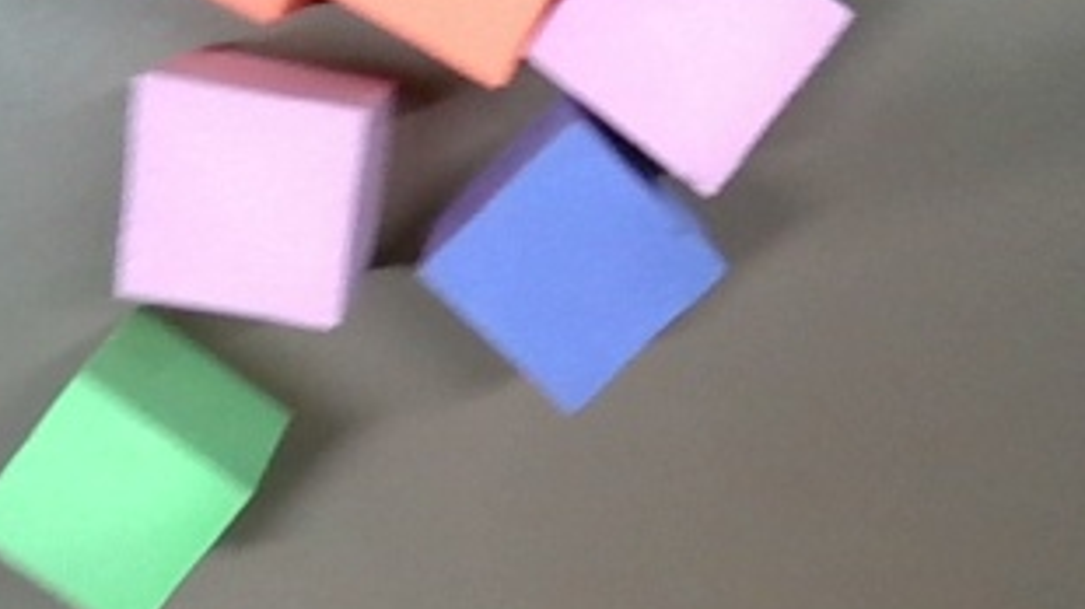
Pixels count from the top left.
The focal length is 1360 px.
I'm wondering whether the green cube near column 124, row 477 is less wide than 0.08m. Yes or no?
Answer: Yes
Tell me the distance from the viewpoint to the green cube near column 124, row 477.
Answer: 38.0cm or so.
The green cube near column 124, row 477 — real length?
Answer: It comes to about 8.4cm.
